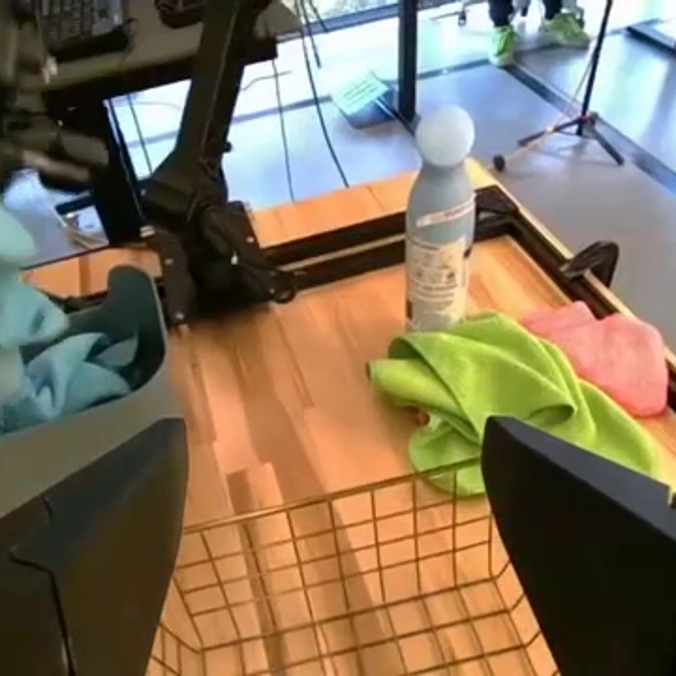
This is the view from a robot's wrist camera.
The true length of the pink cloth at (614, 348), not its pixel size, is 123 mm.
The camera is separated from the green microfiber towel by 541 mm.
